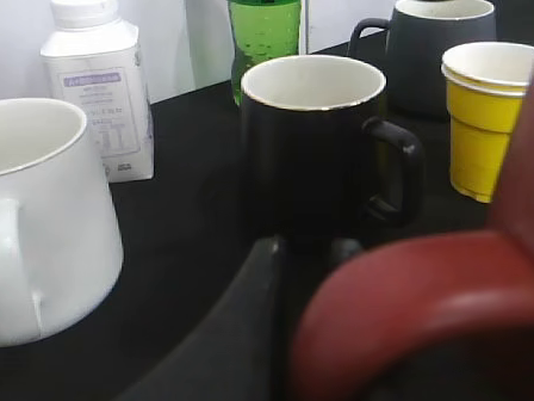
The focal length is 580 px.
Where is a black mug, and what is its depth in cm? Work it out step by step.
Position in the image: (315, 128)
Edges: (243, 147), (420, 145)
Size in the image = √((420 - 243)² + (147 - 145)²) = 177 px
Physical size ≈ 9.5 cm
Distance = focal length · physical size / size in the image = 580 · 9.5 / 177 = 31.1 cm
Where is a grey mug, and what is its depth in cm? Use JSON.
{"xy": [424, 29], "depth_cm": 45.2}
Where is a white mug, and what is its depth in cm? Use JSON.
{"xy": [16, 239], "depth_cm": 22.1}
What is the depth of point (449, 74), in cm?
35.2
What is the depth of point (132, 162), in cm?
38.6
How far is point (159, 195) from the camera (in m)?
0.373
